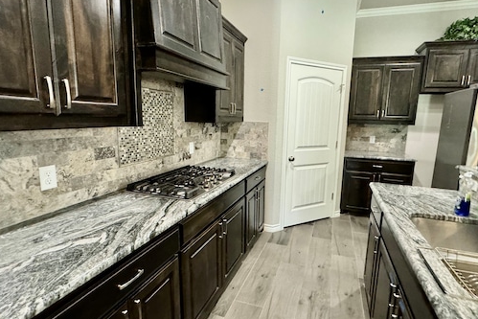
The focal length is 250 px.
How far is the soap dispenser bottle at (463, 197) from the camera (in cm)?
150.9
